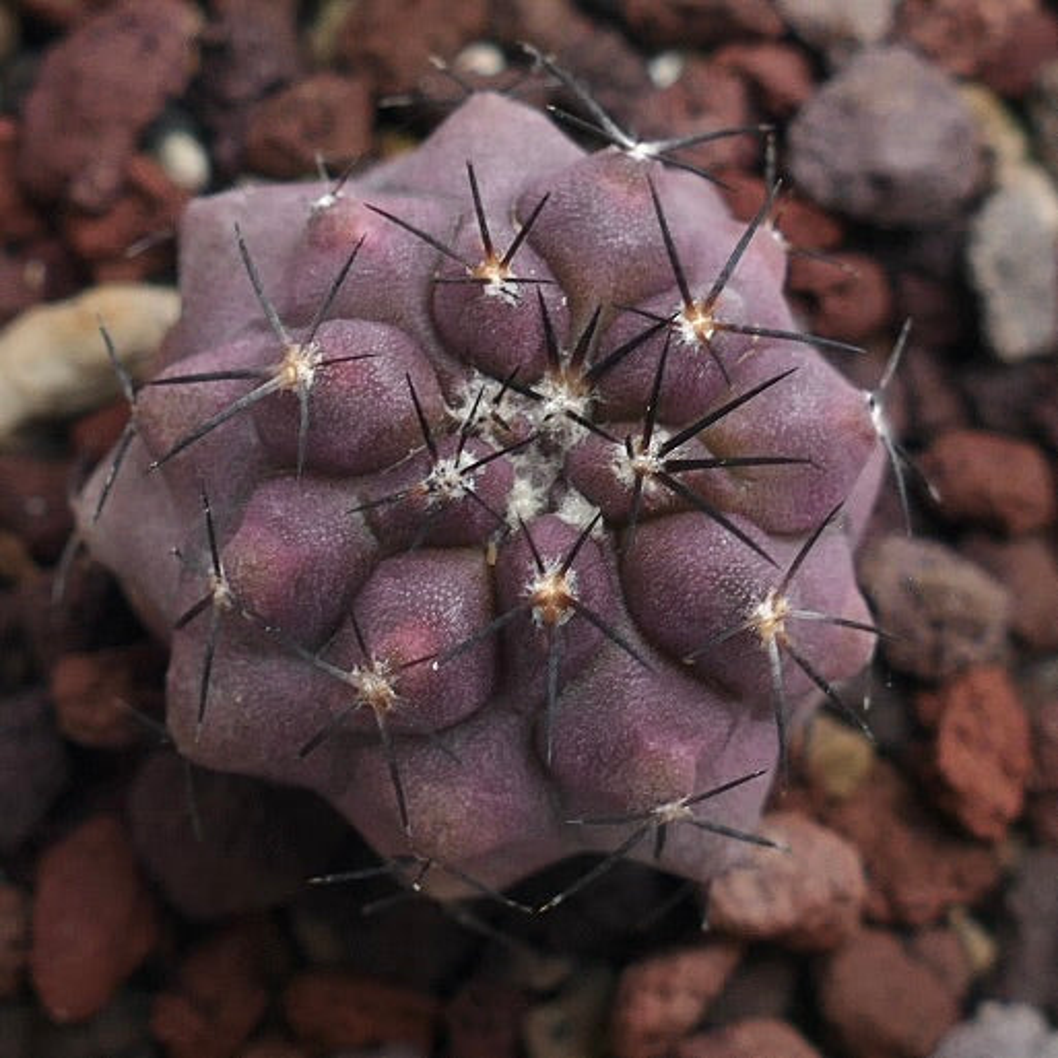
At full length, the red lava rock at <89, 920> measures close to 12 mm.
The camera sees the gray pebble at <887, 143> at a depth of 131 mm.
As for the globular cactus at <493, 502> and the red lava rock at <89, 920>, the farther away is the red lava rock.
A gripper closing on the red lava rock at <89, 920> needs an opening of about 7 mm.
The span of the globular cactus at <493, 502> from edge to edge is 39 mm.
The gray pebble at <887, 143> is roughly 11 mm across.
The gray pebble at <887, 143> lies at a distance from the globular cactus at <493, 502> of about 48 mm.
